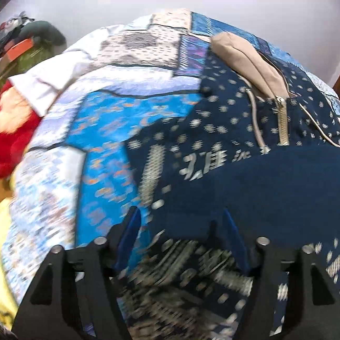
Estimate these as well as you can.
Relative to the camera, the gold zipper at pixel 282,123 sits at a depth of 18.4 centimetres.
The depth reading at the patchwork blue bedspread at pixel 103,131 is 20.1 centimetres.
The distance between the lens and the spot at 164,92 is 24.2 centimetres.
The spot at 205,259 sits 14.3 centimetres from the camera.
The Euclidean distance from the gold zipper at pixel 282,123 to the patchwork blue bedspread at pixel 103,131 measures 25.3 centimetres.
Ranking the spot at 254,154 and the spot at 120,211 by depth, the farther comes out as the spot at 254,154.
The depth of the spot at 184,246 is 15.1 centimetres.
